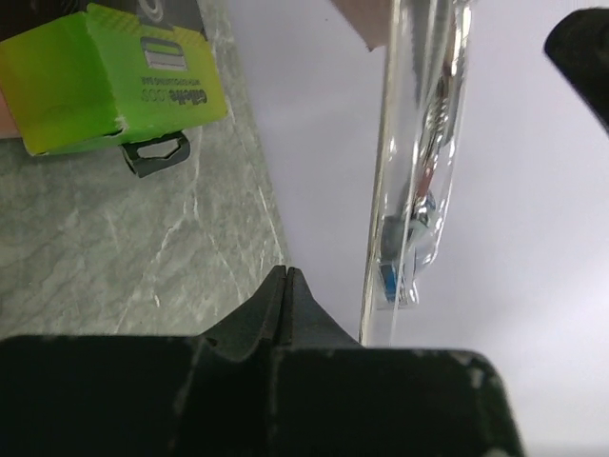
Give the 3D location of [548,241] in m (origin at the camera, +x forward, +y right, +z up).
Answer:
(0.486, 0.323, -0.014)

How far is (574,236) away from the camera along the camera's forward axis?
47.7 centimetres

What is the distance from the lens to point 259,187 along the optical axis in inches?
18.09

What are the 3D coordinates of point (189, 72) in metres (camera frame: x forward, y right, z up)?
(0.201, -0.061, 0.086)

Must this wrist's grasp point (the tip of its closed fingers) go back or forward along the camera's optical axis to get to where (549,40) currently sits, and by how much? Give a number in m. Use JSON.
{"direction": "back", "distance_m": 0.039}

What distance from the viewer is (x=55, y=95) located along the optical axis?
0.474ft

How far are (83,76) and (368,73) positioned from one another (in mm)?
388

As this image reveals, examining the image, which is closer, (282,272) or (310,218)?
(282,272)

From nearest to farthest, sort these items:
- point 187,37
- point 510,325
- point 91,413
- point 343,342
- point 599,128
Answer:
1. point 91,413
2. point 343,342
3. point 187,37
4. point 599,128
5. point 510,325

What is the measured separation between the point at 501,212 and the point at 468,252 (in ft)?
0.228

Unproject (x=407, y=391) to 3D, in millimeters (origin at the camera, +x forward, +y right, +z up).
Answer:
(31, 9, -13)

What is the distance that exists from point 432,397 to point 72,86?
0.538ft

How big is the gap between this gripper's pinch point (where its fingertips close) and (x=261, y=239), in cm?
30.0

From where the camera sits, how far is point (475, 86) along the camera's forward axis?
44.0cm

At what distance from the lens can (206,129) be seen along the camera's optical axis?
360mm

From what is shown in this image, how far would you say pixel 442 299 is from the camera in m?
0.553

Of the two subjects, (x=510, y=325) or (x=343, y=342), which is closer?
(x=343, y=342)

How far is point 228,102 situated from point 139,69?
0.853ft

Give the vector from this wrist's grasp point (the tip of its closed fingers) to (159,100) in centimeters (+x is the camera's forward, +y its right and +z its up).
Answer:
(2.4, -6.2, 7.9)

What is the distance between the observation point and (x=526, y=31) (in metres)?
0.409

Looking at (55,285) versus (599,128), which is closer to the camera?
(55,285)

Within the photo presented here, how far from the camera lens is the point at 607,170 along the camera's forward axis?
0.441 metres

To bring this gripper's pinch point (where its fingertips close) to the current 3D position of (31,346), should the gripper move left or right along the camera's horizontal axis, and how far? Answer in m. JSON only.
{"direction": "left", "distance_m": 0.019}

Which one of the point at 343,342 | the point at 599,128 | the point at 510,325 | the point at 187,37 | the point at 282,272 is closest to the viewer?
the point at 343,342

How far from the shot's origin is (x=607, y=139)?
428 millimetres

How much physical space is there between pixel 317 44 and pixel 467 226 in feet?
1.013

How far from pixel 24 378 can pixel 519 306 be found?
0.606 meters
